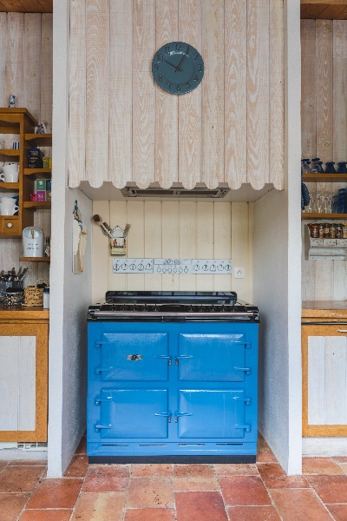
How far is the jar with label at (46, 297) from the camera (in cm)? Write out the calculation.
Endpoints: (46, 287), (46, 309)
True size: about 14.4 cm
Apparent size = 309 - 287 = 22 px
Focal length: about 410 px
Distance from the camera = focal length * true size / apparent size = 410 * 14.4 / 22 = 268.4 cm
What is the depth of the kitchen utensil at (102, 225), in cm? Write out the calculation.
Endpoints: (92, 216), (111, 236)
True size: about 22.7 cm
Apparent size = sqrt((111 - 92)^2 + (236 - 216)^2) = 28 px
Distance from the camera = focal length * true size / apparent size = 410 * 22.7 / 28 = 332.4 cm
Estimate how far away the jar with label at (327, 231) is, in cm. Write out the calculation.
Endpoints: (326, 222), (326, 238)
True size: about 12.6 cm
Apparent size = 238 - 222 = 16 px
Distance from the camera = focal length * true size / apparent size = 410 * 12.6 / 16 = 322.9 cm
